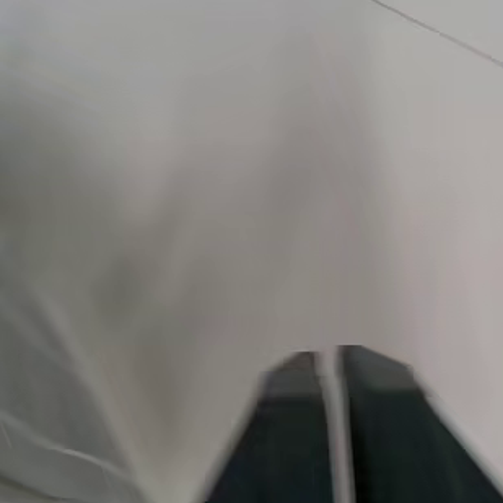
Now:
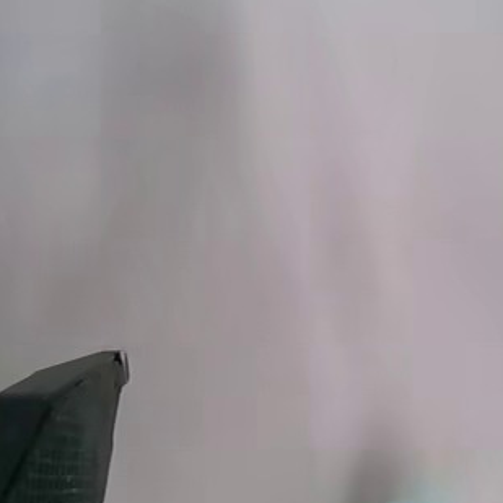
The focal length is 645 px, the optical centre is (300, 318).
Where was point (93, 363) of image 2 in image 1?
on the gripper
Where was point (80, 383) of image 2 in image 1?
on the gripper
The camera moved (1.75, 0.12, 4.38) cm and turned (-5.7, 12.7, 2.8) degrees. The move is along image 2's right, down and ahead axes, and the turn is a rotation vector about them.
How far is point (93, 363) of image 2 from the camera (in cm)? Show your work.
Match in image 1: it moves with the camera, so can't triangulate
Depth ≈ 9.3 cm
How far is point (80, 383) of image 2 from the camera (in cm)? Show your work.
Match in image 1: it moves with the camera, so can't triangulate
Depth ≈ 8.1 cm
